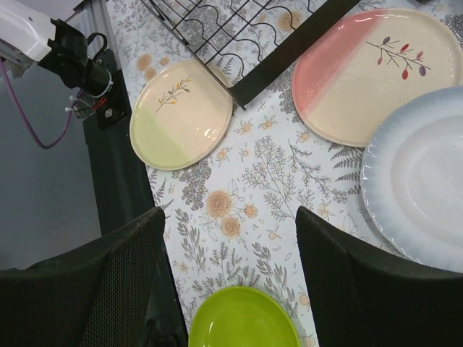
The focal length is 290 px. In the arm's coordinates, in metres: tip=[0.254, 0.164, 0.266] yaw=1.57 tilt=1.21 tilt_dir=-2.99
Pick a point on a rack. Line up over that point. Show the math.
Rack: at (253, 39)
Going straight down, the gripper lands at: (303, 246)
Gap right in the image: about -0.059 m
Gap up in the image: about 0.351 m
Image right, in the arm's axes = (cos(yaw), sin(yaw)) = (cos(1.57), sin(1.57)) = (0.001, 1.000)
Image up, in the arm's axes = (-sin(yaw), cos(yaw)) = (-1.000, 0.001)
Move = gap right * image right + gap up * image up = -0.059 * (0.001, 1.000) + 0.351 * (-1.000, 0.001) = (-0.351, -0.059) m
New position = tip + move = (0.254, 0.164) + (-0.351, -0.059) = (-0.097, 0.105) m
Distance to move = sqrt((-0.351)^2 + (-0.059)^2) = 0.356 m
Lined up before moving (within 0.02 m)? 0.356 >= 0.02, so no
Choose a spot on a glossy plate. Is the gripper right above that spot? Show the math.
Glossy plate: at (184, 110)
Going straight down, the gripper lands at: (303, 246)
Gap right in the image: about -0.189 m
Gap up in the image: about 0.238 m
Image right, in the arm's axes = (cos(yaw), sin(yaw)) = (cos(1.57), sin(1.57)) = (0.001, 1.000)
Image up, in the arm's axes = (-sin(yaw), cos(yaw)) = (-1.000, 0.001)
Move = gap right * image right + gap up * image up = -0.189 * (0.001, 1.000) + 0.238 * (-1.000, 0.001) = (-0.238, -0.189) m
New position = tip + move = (0.254, 0.164) + (-0.238, -0.189) = (0.016, -0.025) m
Distance to move = sqrt((-0.238)^2 + (-0.189)^2) = 0.304 m
Lined up (within 0.02 m)? 0.304 >= 0.02, so no
